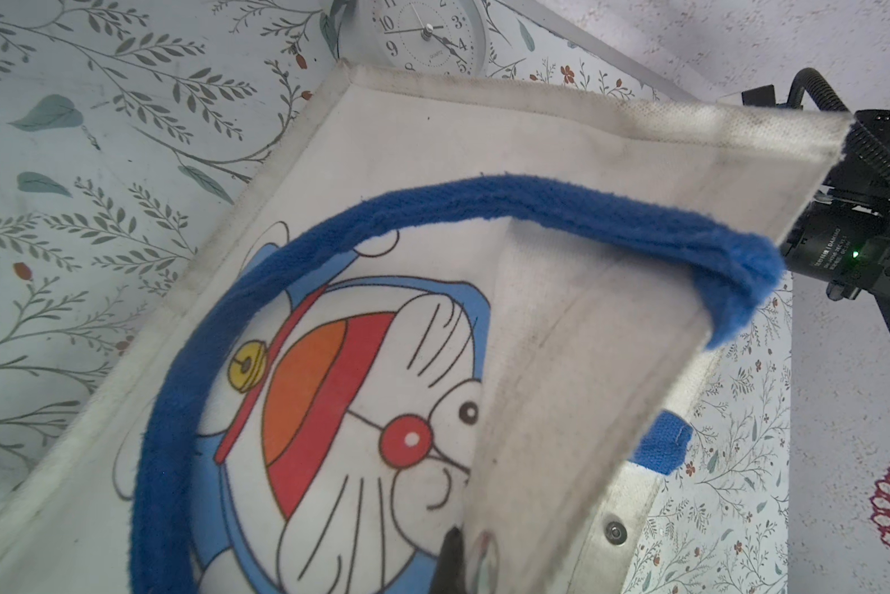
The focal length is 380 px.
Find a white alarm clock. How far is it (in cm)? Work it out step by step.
Position in the image: (423, 36)
Endpoints: (330, 37), (486, 37)
Apparent size = 486 - 330 = 156 px
Physical size ≈ 12.3 cm
Distance = focal length * physical size / apparent size = 380 * 12.3 / 156 = 30.0 cm
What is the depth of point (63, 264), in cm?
22.4
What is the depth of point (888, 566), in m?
0.57
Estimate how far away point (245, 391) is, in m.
0.15
